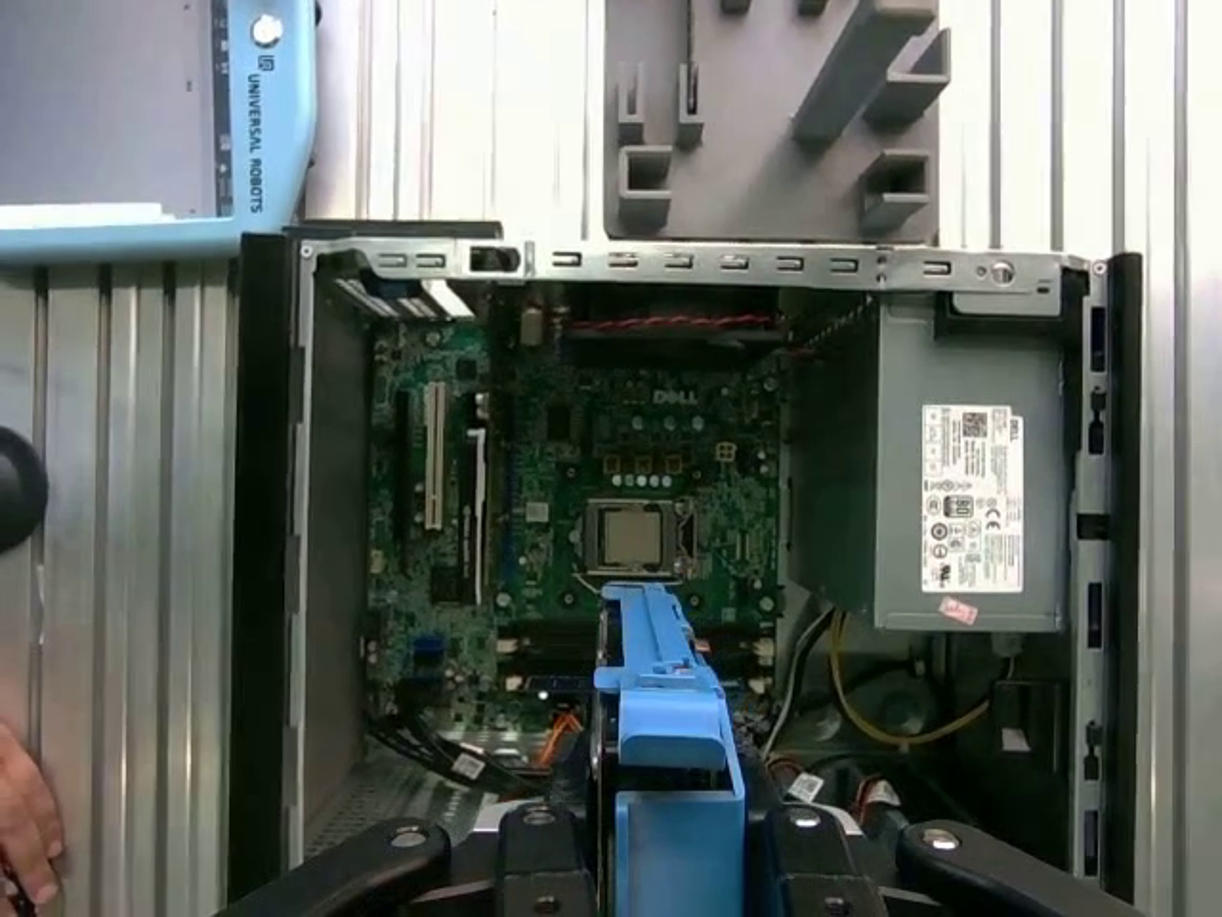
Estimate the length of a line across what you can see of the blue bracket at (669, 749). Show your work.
Real span ≈ 2.1 cm
Opposite edges: (620, 754), (734, 744)
Span in pixels = √((734 - 620)² + (754 - 744)²) = 114 px
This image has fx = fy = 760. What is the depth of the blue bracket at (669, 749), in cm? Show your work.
Distance from the camera = focal length × real span / span in pixels = 760 × 2.1 / 114 = 14.0 cm
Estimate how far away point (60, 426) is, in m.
0.466
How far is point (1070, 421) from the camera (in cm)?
30.9
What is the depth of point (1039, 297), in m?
0.302
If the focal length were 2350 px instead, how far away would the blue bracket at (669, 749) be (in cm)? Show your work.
Distance from the camera = focal length × real span / span in pixels = 2350 × 2.1 / 114 = 43.3 cm
